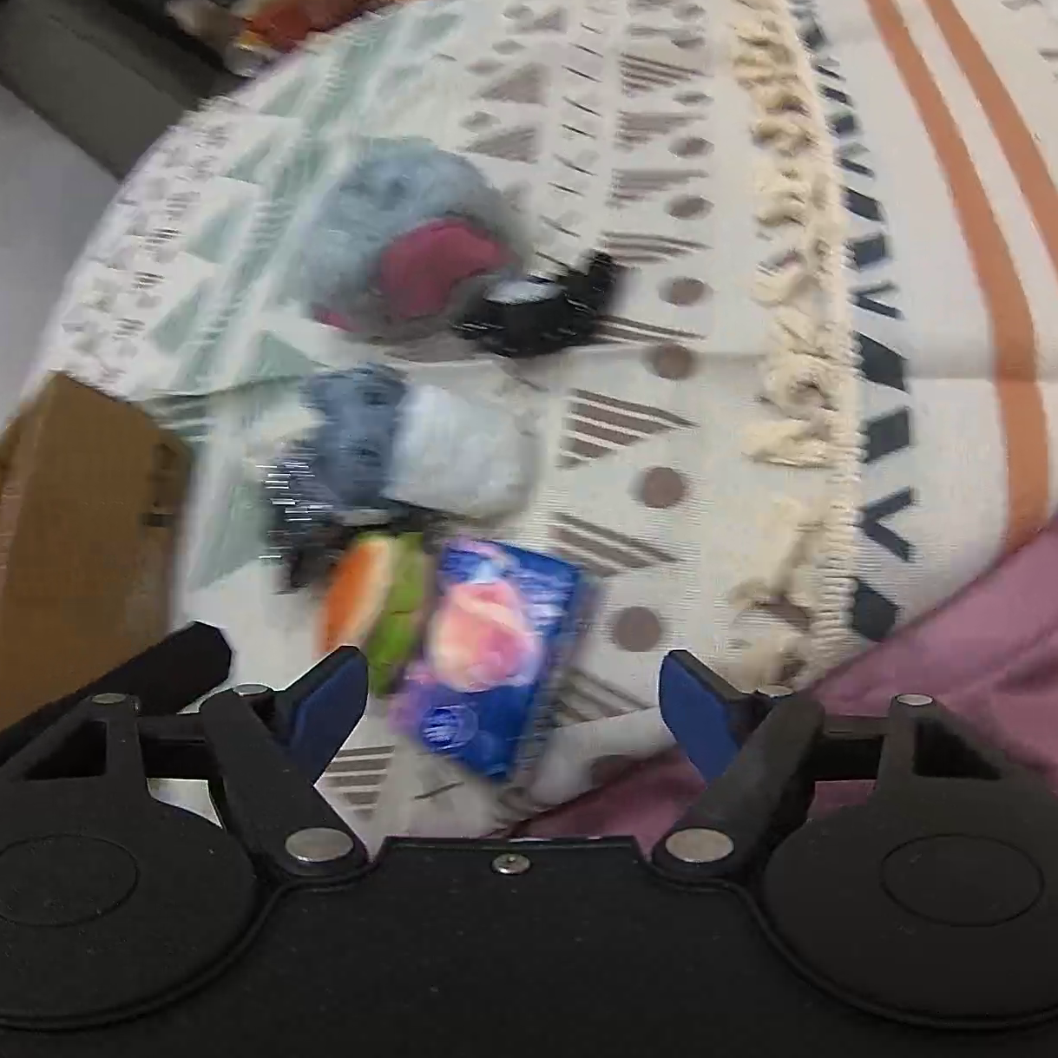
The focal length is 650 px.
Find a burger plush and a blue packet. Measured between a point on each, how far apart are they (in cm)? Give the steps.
Burger plush: pixel (376, 616), depth ≈ 19.9 cm
Blue packet: pixel (493, 651), depth ≈ 19.1 cm
Offset across the image ≈ 3.8 cm
Depth offset = 19.9 - 19.1 = 0.8 cm
Distance = √(offset across the image² + depth offset²) = √(3.8² + 0.8²) = 3.9 cm
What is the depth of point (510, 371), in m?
0.248
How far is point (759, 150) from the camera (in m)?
0.239
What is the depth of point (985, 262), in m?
0.165
